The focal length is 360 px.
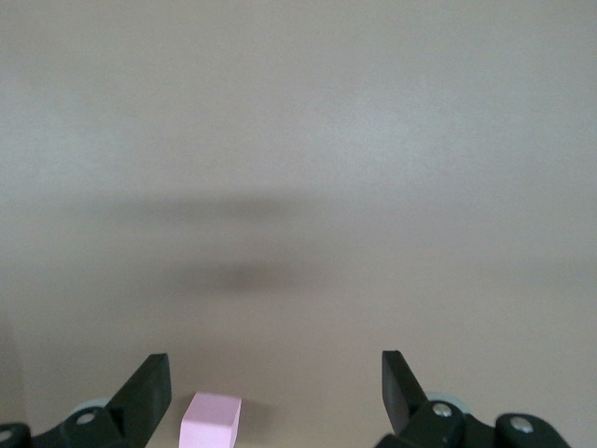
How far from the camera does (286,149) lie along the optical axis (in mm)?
438

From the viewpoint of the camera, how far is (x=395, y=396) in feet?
0.41

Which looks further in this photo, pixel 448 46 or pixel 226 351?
pixel 226 351

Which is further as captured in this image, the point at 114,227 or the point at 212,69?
the point at 114,227

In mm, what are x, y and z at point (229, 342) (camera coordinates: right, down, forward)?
(-95, 156, 481)

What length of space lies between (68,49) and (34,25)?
0.05 metres

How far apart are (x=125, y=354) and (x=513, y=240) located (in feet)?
1.74

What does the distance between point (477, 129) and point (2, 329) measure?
674mm

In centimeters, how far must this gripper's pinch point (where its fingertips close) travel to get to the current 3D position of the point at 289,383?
35.7

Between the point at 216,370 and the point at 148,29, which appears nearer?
the point at 148,29

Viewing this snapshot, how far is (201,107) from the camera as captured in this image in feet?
1.43

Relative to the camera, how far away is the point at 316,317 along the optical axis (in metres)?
0.47

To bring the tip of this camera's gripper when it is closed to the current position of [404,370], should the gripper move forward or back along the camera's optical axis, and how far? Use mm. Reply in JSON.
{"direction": "back", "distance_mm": 35}

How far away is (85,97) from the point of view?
439 millimetres

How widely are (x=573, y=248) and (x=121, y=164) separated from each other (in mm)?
569

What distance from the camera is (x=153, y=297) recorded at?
475 millimetres

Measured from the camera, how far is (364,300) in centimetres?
46.3

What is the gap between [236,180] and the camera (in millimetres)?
447

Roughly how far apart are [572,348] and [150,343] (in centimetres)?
55.3

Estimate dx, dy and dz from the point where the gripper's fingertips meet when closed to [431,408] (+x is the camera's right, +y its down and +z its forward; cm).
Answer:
(4.9, -0.6, -5.9)

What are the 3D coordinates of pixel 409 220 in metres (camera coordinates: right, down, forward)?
(0.133, -0.006, 0.444)

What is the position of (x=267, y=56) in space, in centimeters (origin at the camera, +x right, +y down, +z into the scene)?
(-3.9, -19.9, 42.3)

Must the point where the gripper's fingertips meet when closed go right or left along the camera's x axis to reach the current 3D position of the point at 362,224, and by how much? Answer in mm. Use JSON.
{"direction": "right", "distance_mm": 87}

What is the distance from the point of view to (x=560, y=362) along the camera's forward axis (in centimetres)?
46.3

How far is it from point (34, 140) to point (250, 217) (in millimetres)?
290
